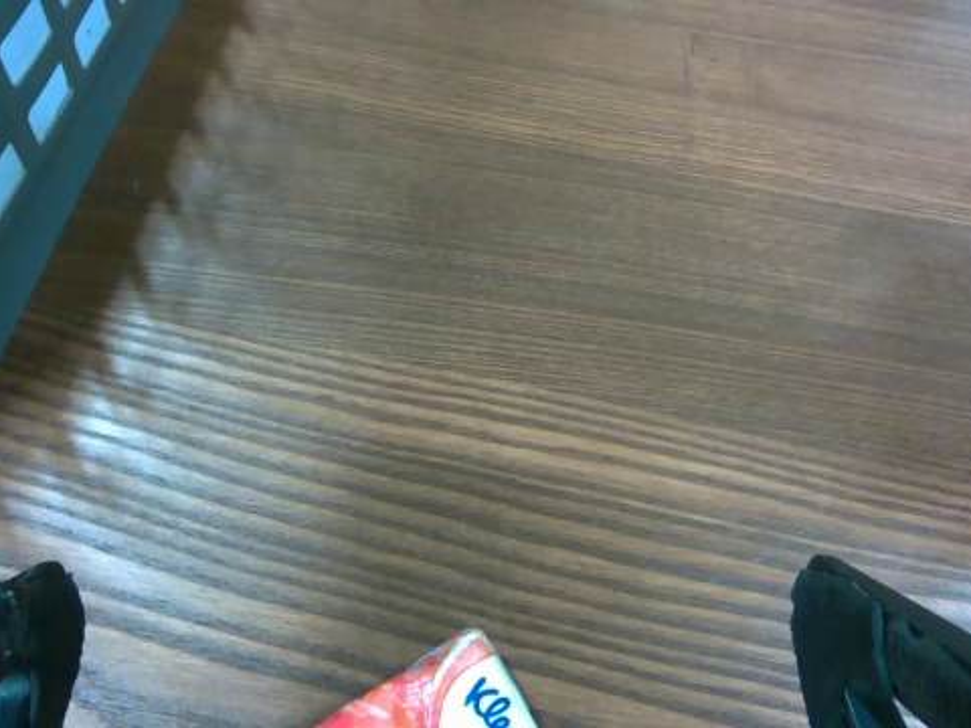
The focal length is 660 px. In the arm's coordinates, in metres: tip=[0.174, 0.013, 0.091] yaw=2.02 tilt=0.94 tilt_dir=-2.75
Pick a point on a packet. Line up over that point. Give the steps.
Packet: at (454, 690)
Where the gripper would land: (420, 648)
Offset right in the image ≈ 0.008 m
Offset up in the image ≈ -0.011 m
Image right, in the arm's axes = (cos(yaw), sin(yaw)) = (cos(2.02), sin(2.02)) = (-0.434, 0.901)
Image up, in the arm's axes = (-sin(yaw), cos(yaw)) = (-0.901, -0.434)
Move = offset right × image right + offset up × image up = 0.008 × (-0.434, 0.901) + (-0.011) × (-0.901, -0.434) = (0.006, 0.012) m
Target = tip + move = (0.174, 0.013) + (0.006, 0.012) = (0.180, 0.025) m
Distance to move = √(0.006² + 0.012²) = 0.013 m
Lined up to begin with (within 0.02 m)? 0.013 < 0.02, so yes
